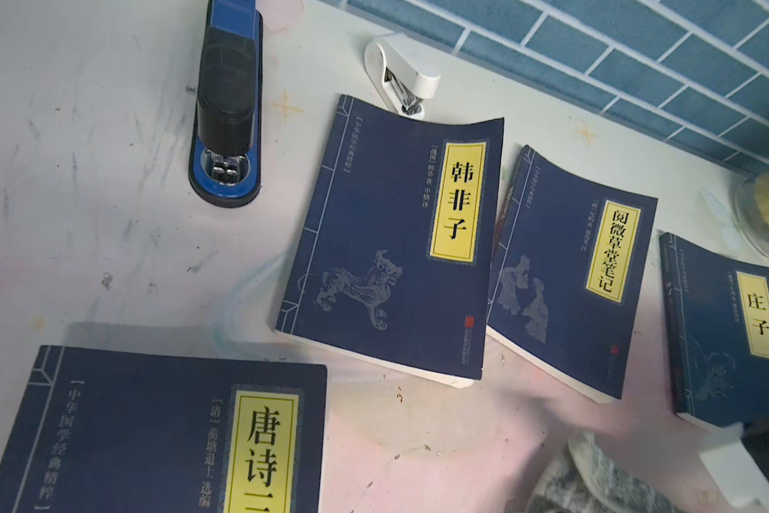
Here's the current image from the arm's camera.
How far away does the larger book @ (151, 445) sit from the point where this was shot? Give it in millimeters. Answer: 167 mm
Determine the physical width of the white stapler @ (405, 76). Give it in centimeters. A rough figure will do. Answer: 4 cm
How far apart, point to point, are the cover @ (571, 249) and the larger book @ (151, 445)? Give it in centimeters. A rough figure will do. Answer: 32 cm
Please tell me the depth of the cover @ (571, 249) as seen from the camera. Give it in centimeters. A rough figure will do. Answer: 32 cm
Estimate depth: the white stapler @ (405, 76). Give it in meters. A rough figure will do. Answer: 0.29 m
